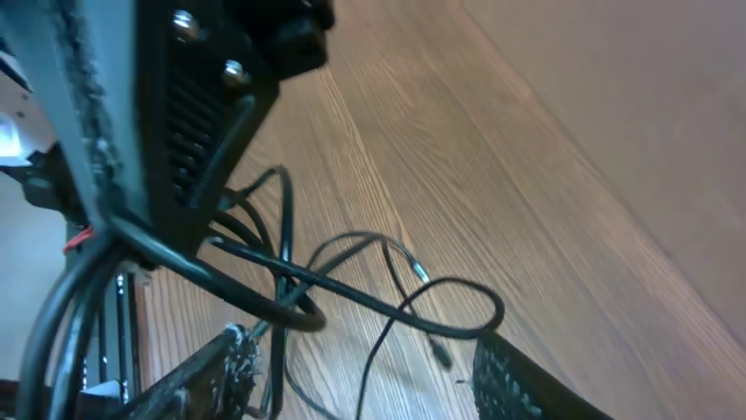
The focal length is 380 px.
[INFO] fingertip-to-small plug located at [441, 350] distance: 414 mm
